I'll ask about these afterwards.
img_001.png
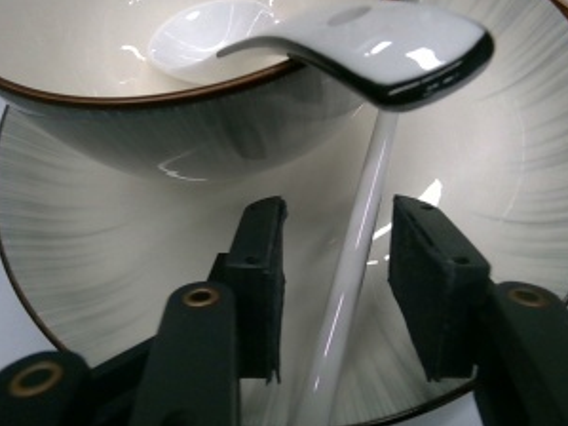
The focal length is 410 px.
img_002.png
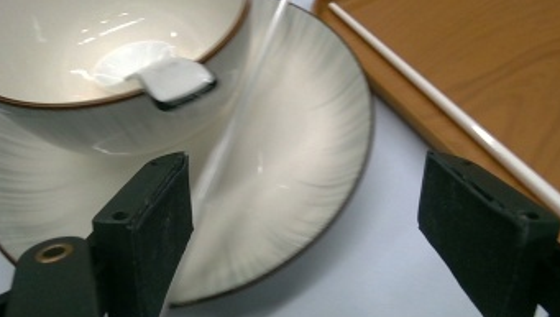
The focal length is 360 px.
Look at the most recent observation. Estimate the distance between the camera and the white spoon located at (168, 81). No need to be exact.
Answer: 4 inches.
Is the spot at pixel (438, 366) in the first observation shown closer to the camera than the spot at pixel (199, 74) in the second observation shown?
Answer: Yes.
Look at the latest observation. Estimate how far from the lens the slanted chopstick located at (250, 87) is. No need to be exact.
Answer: 8 inches.
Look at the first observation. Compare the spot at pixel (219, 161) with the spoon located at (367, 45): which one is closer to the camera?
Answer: The spoon located at (367, 45).
